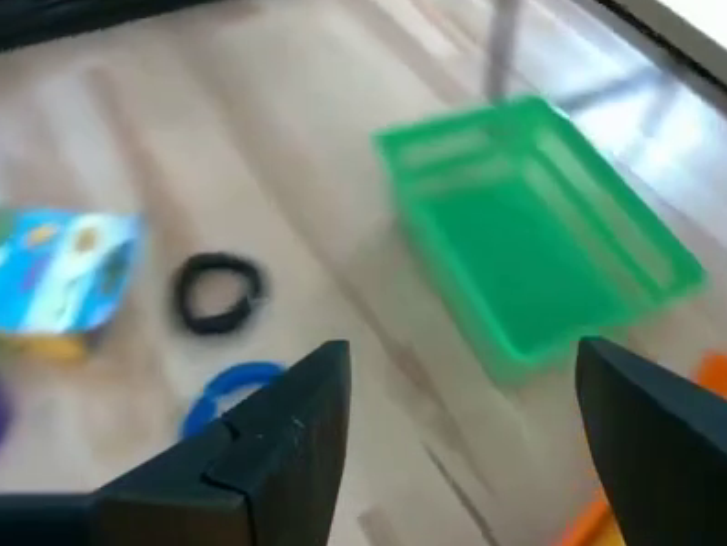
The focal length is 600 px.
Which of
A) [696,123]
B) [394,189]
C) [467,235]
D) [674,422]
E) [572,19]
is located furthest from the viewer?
[572,19]

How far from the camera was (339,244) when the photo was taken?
352 millimetres

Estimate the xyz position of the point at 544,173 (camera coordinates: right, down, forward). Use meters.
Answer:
(0.112, -0.061, 0.357)

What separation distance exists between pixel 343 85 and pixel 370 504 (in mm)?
297

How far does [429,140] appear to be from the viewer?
0.335m

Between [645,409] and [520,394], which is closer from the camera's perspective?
[645,409]

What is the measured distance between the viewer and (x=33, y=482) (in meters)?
0.272

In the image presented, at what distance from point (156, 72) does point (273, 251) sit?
0.622 ft

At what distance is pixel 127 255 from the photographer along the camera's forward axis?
31.2cm

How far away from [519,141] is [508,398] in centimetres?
15.9

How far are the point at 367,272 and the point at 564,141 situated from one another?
0.136 metres

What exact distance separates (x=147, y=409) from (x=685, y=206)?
34.1cm

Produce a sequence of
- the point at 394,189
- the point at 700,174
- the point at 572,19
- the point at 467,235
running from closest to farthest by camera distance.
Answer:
the point at 394,189 → the point at 467,235 → the point at 700,174 → the point at 572,19

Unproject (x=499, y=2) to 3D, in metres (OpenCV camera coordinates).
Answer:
(0.119, -0.237, 0.512)

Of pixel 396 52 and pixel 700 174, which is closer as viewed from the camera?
pixel 700 174

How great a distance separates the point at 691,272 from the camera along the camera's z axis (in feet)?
0.891

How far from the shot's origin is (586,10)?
0.510 metres

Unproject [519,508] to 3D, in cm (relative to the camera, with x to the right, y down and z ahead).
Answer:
(7.1, 10.6, 26.3)

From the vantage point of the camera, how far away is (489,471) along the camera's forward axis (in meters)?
0.274

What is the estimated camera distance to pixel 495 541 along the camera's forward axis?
0.256 meters

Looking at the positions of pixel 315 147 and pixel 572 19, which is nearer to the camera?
pixel 315 147

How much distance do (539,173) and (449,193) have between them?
5.7 centimetres

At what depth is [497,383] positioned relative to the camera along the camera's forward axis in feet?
0.980
